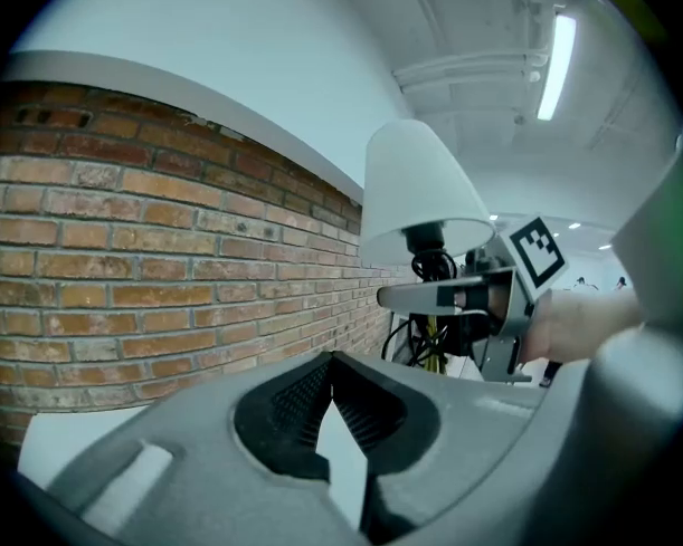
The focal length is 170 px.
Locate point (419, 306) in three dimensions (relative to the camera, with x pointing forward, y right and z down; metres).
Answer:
(0.150, 0.074, 0.032)

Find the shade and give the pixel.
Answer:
(421, 192)

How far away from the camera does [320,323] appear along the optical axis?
2.328ft

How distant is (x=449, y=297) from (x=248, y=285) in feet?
1.519

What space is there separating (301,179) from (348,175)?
16.3 cm

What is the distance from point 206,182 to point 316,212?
1.273 ft

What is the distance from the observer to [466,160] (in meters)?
2.077

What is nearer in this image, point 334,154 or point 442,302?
point 442,302

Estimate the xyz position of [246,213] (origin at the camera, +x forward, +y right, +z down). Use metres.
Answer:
(0.401, -0.254, -0.159)

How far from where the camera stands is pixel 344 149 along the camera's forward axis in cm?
49.2

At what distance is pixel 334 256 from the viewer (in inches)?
29.23

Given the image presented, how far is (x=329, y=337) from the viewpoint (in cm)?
77.7

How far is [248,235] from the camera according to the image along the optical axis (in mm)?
416

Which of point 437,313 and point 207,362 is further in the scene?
point 207,362

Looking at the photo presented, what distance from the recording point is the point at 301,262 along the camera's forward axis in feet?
1.928

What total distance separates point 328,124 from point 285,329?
0.688 metres

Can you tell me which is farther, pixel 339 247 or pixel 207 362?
pixel 339 247

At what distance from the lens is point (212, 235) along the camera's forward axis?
339 mm
